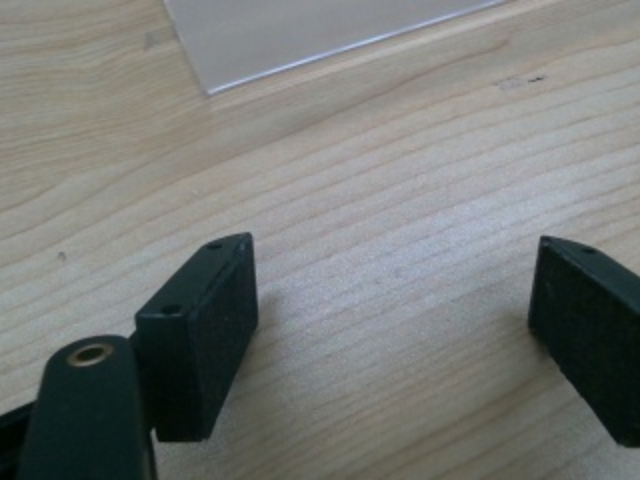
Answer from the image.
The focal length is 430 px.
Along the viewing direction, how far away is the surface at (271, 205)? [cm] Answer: It's roughly 12.3 centimeters from the lens.
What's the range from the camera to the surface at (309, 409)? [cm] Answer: About 9.6 centimeters from the camera.
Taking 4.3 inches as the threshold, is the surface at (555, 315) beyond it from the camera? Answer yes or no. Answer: no
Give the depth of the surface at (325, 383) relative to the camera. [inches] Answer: Estimated at 3.9 inches.
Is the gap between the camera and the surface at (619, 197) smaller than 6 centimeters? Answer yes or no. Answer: no
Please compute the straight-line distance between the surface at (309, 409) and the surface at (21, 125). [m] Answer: approx 0.128 meters
